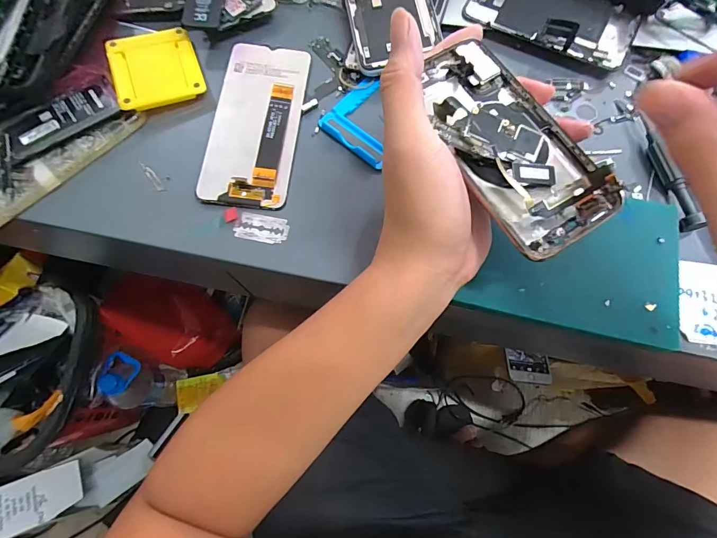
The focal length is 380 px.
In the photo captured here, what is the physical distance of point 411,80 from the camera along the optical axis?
19.0cm

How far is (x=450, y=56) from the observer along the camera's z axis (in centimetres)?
24.5

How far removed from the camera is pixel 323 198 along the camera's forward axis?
0.311 metres

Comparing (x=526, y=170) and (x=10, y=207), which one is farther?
(x=10, y=207)

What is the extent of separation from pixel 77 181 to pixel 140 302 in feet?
1.794

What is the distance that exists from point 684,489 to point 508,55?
1.709ft

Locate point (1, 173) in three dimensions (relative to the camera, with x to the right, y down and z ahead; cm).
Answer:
(-27.9, -7.5, 30.0)

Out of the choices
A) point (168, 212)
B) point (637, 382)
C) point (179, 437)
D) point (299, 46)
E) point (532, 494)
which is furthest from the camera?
point (637, 382)

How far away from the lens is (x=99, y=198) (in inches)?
11.89

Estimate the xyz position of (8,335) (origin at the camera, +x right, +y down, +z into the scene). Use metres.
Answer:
(-0.566, 0.107, 0.619)

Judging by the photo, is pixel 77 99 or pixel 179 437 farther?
pixel 77 99

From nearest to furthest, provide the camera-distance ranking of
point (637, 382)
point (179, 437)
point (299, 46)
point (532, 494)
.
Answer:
point (179, 437), point (299, 46), point (532, 494), point (637, 382)

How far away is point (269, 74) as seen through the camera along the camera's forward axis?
0.337 m

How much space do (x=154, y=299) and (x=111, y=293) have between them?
8.5cm

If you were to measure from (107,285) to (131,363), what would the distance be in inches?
6.53

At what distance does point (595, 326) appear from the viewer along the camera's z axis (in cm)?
25.4

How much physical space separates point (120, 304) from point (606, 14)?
2.823 ft

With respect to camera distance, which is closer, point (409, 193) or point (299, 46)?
point (409, 193)

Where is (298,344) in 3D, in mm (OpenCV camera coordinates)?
(-38, 48, 246)

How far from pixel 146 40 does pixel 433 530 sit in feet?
1.930

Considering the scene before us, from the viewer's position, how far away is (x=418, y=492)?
1.631 ft

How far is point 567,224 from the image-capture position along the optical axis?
0.214 metres

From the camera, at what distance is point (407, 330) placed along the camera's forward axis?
23.4cm
